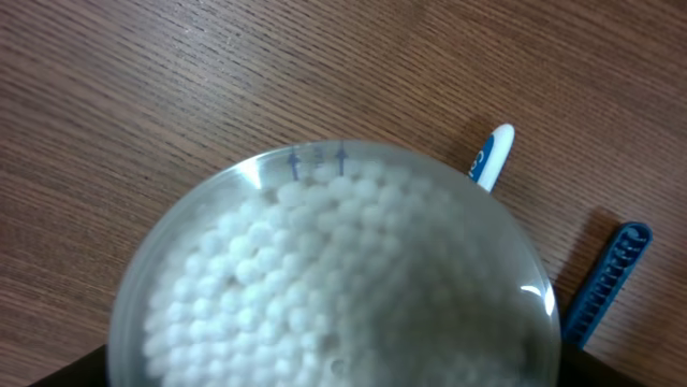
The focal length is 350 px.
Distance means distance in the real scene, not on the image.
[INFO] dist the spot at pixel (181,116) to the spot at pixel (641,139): 19.1 cm
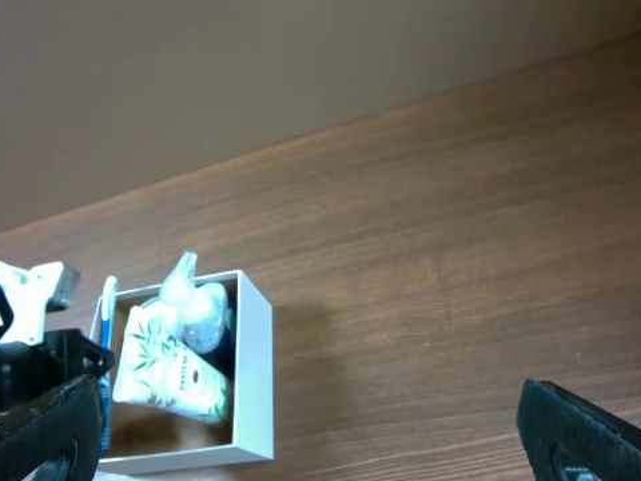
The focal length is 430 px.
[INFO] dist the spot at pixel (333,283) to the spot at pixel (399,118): 30.5 cm
